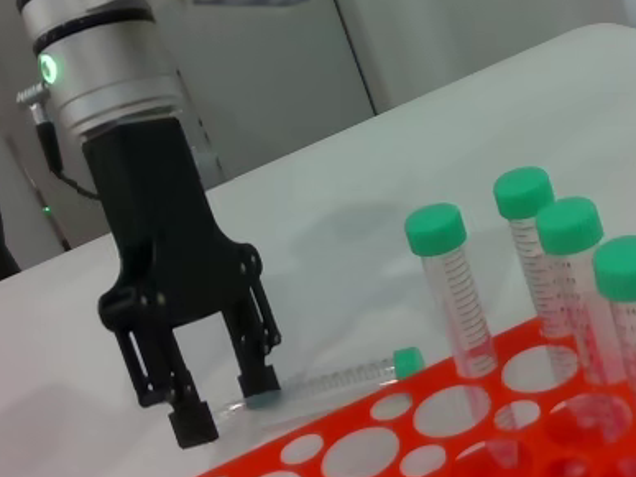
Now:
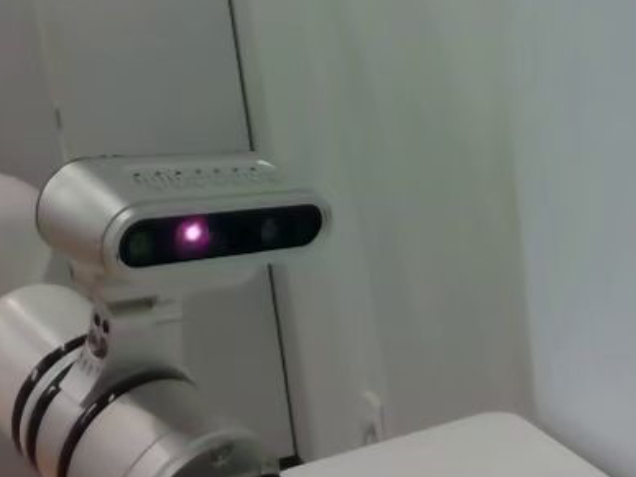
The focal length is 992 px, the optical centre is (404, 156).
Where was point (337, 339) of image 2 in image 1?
[413, 41]
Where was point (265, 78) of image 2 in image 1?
out of view
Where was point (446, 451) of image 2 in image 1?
[541, 63]
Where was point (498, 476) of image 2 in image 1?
[596, 70]
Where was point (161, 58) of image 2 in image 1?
out of view
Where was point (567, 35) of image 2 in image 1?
out of view
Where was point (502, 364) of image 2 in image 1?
[580, 12]
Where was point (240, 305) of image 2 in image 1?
[313, 32]
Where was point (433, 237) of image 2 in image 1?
out of view
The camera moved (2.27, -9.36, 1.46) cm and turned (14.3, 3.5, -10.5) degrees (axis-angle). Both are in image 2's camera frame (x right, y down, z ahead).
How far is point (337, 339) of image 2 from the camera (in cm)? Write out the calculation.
Same point in image 1: (413, 41)
Lens distortion: small
With the camera's turn undone = (413, 41) rotated by (-14.3, -3.5, 10.5) degrees = (350, 287)
Disparity in y = 287 - 339 = -52 px
Pixels from centre = 287 - 156 = 131 px
Depth = (focal length * move down - pixels from centre * move ahead) / disparity = (992 * (-9.36) - 131 * 1.46) / (-52) = (-9285.12 - 191.26) / (-52) = -9476.38 / (-52) = 182.2 cm
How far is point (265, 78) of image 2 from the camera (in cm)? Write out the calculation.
Same point in image 1: out of view, so can't triangulate
Depth ~ 190.3 cm
